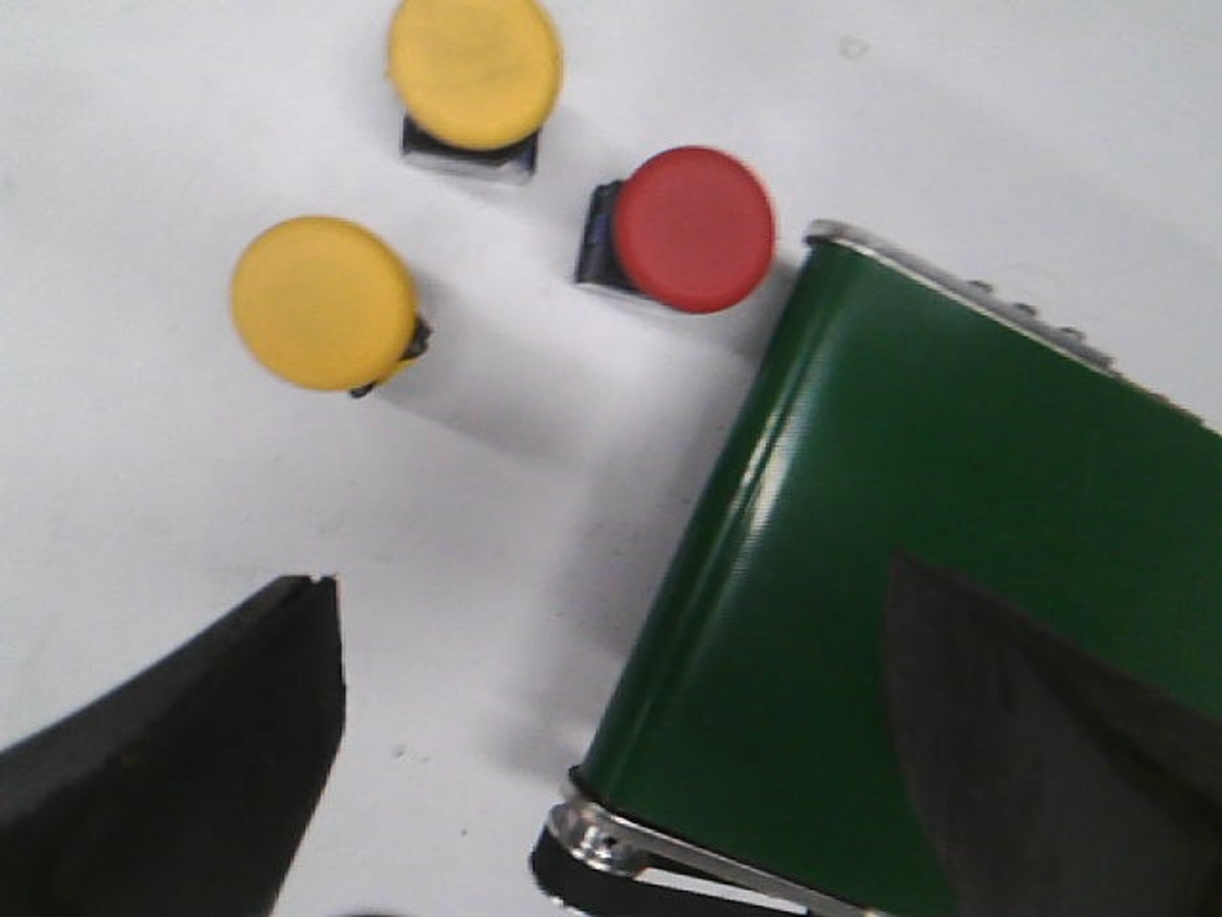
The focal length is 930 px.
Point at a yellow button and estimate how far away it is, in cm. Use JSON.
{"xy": [478, 65], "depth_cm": 20.5}
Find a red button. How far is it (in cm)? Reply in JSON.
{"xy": [694, 234], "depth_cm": 21.4}
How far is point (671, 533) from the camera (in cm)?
29.5
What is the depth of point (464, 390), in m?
0.282
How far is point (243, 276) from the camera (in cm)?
20.0
